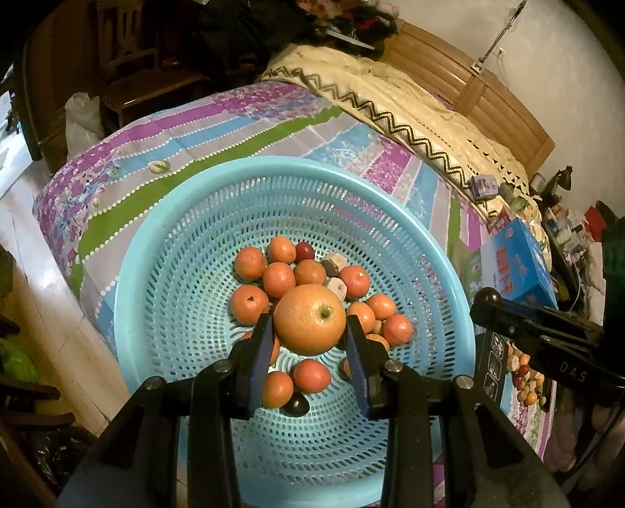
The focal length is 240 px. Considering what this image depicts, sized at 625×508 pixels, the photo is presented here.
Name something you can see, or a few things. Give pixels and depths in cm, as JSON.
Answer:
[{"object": "striped bedspread", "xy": [187, 141], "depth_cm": 36.7}, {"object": "light blue perforated basket", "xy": [164, 242], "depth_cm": 17.1}, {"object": "orange fruit", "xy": [309, 319], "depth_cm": 10.3}]

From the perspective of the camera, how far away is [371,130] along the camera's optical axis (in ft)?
2.175

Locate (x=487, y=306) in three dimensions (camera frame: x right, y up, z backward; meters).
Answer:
(0.125, -0.033, -0.137)

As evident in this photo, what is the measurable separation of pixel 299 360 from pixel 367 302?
11.8cm

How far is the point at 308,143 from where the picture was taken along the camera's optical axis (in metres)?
0.481

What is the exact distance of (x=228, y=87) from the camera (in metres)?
0.864

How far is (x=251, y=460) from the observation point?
13.1 cm

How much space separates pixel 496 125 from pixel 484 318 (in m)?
1.796

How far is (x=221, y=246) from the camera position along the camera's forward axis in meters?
0.268

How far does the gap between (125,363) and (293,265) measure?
9.09 inches

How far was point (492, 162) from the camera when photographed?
941 millimetres

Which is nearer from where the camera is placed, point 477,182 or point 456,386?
point 456,386

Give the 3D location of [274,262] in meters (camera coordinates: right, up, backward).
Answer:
(-0.046, -0.002, -0.295)

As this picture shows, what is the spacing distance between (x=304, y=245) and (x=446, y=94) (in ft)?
5.528

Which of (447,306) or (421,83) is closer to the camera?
(447,306)

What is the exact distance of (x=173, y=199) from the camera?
0.179 m

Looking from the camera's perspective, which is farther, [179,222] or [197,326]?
[197,326]

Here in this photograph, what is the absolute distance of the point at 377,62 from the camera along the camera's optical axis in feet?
3.299
